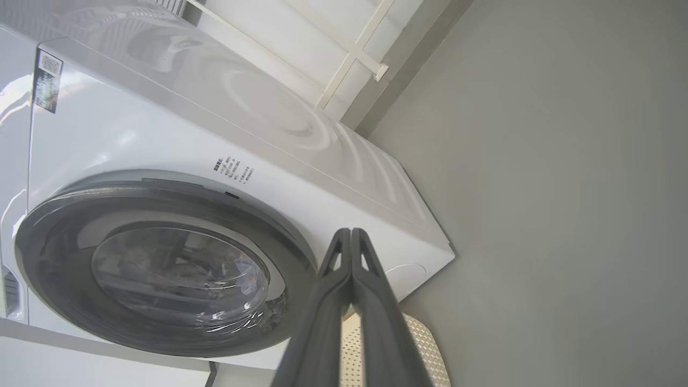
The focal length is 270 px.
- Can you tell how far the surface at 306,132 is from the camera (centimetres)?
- 49.9 centimetres
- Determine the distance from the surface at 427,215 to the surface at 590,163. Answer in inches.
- 11.1 inches
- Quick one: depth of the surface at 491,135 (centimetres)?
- 57.9 centimetres
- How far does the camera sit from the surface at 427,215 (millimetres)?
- 563 millimetres
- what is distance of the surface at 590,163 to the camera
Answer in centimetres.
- 38.7 centimetres
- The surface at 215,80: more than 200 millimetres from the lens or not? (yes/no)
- yes
